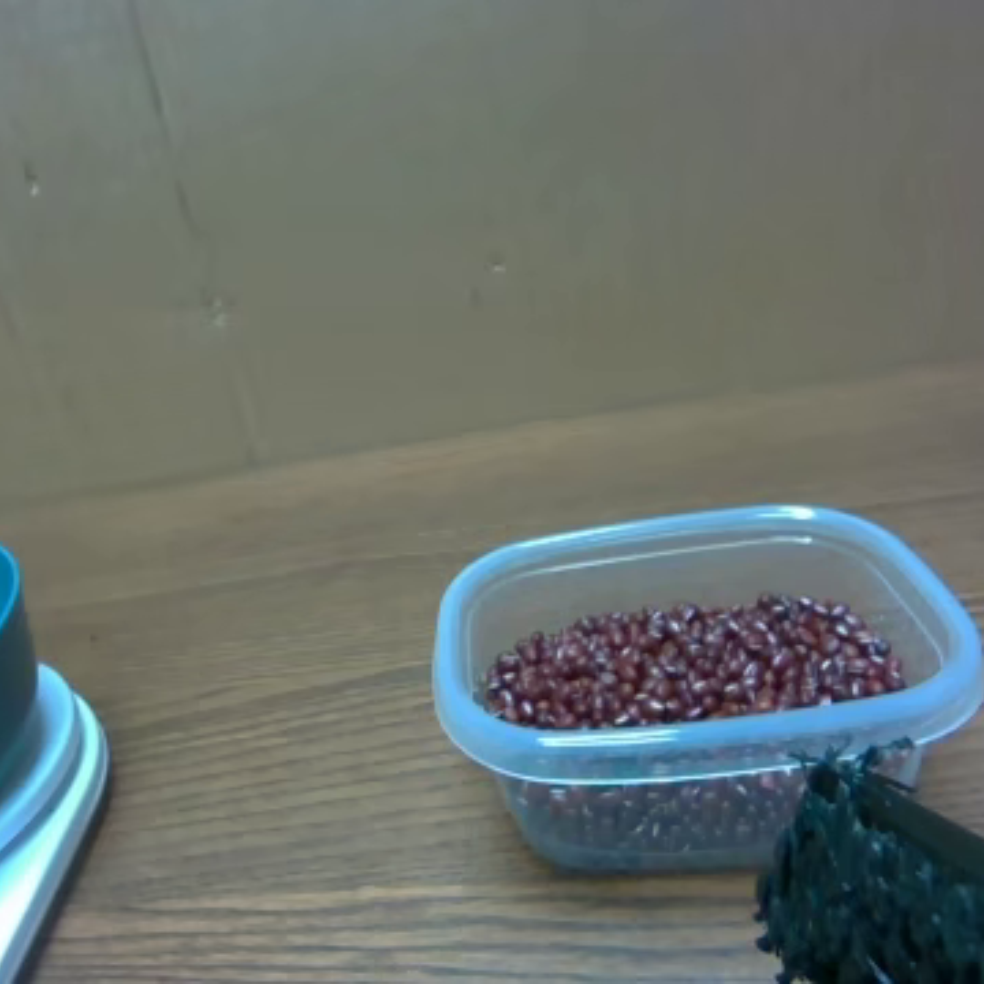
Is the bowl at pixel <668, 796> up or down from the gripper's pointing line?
Down
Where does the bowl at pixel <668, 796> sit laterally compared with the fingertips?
Right: 8.5 centimeters
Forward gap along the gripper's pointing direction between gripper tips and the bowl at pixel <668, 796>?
~12.1 centimeters
